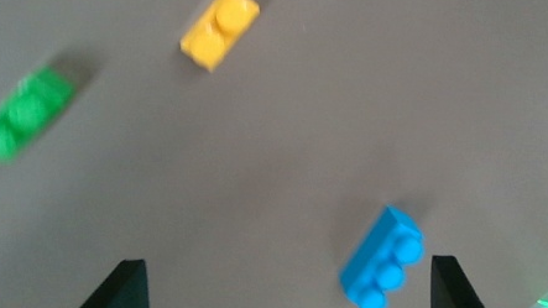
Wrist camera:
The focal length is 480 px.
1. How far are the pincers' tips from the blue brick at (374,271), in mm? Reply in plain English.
From the fingertips, the distance to the blue brick at (374,271) comes to 336 millimetres.
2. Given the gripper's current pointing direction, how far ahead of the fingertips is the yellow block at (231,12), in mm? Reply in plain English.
The axial distance from the jaws to the yellow block at (231,12) is 213 millimetres.
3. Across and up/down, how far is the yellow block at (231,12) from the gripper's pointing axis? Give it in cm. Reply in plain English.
The sideways and vertical offset from the gripper's axis to the yellow block at (231,12) is 5.9 centimetres to the left and 10.0 centimetres up.
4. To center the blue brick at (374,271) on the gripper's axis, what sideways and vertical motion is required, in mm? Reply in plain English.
The alignment correction needed for the blue brick at (374,271) in the gripper's own frame is 61 millimetres to the right and 147 millimetres down.
